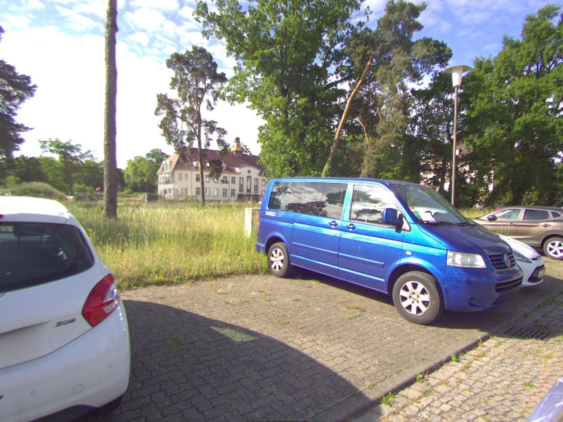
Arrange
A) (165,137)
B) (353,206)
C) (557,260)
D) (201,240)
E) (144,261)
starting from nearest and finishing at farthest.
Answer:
(353,206) < (144,261) < (201,240) < (557,260) < (165,137)

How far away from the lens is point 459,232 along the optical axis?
4500mm

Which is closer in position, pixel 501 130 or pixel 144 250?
pixel 144 250

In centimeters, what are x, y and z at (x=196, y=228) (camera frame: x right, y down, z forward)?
(-212, 41, 881)

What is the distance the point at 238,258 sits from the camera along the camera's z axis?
24.8 ft

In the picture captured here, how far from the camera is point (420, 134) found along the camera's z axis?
139ft

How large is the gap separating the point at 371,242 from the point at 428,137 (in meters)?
38.4

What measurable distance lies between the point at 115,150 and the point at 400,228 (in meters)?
12.7

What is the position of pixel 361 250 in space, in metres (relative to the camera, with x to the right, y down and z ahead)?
(1.23, 0.59, 5.33)

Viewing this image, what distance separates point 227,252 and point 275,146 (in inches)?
1362

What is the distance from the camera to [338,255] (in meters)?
5.68

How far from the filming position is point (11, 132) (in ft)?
119

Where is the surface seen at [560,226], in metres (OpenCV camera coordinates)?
(8.57, 0.46, 10.53)

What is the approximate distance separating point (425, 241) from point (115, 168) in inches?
509

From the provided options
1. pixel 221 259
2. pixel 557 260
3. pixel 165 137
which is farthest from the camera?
pixel 165 137

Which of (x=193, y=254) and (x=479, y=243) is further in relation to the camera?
(x=193, y=254)

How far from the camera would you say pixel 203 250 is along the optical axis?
8.36 meters

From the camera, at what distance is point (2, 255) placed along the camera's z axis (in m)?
2.13

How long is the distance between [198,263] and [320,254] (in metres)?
2.42

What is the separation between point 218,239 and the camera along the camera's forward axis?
8584 millimetres

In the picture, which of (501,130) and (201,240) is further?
(501,130)

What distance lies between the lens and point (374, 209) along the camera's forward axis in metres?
6.35

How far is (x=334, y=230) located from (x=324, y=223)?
0.80 feet
